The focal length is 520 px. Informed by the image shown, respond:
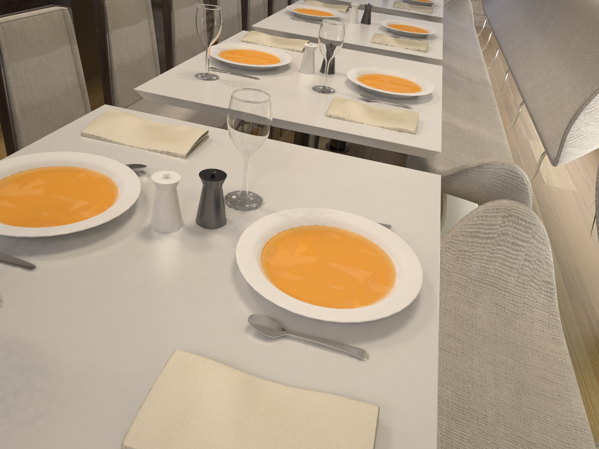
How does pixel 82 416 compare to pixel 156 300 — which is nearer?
pixel 82 416

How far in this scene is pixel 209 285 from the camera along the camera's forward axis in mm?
838

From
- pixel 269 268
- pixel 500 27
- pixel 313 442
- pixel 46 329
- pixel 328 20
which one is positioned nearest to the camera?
pixel 313 442

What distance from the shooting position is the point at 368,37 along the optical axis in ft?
8.69

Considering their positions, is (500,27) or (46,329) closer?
(46,329)

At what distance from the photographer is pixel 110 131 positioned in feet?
4.15

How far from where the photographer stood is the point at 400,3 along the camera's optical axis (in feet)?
12.0

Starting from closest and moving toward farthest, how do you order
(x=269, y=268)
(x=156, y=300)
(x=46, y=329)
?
1. (x=46, y=329)
2. (x=156, y=300)
3. (x=269, y=268)

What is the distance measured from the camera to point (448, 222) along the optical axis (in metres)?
2.58

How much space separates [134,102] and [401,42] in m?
1.31

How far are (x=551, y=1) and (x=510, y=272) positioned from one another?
2491 mm

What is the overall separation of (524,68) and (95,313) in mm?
2786

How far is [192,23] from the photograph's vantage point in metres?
2.73

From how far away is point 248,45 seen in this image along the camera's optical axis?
2084 mm

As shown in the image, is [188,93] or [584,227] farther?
[584,227]

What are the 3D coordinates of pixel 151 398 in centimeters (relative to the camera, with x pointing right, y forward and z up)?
(-18, 62, -23)

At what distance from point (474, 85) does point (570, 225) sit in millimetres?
1060

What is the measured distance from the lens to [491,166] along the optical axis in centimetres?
163

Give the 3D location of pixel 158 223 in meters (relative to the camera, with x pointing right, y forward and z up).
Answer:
(-0.26, 0.94, -0.04)

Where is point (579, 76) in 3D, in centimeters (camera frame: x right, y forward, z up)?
(123, 227, 55)

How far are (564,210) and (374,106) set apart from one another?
176cm

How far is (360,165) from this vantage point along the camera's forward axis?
1300 mm

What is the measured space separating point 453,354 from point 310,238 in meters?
0.46
